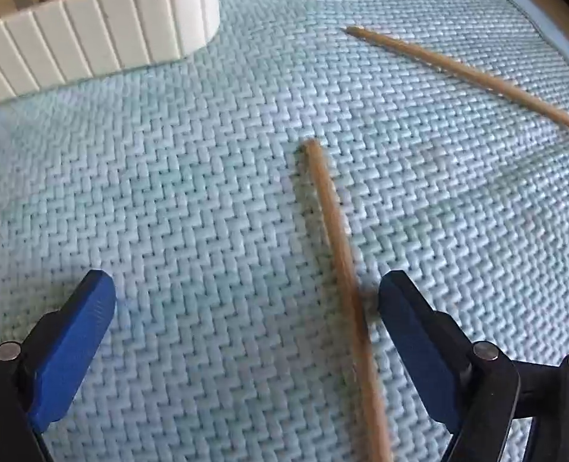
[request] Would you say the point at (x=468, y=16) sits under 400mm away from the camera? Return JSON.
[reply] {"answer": true}
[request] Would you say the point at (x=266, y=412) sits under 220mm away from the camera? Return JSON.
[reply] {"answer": true}
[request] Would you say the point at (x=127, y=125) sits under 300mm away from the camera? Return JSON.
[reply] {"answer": true}
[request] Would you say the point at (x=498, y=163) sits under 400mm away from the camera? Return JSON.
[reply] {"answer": true}
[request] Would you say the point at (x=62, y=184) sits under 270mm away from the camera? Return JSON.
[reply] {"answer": true}
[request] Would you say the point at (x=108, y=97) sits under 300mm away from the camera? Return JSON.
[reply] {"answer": true}
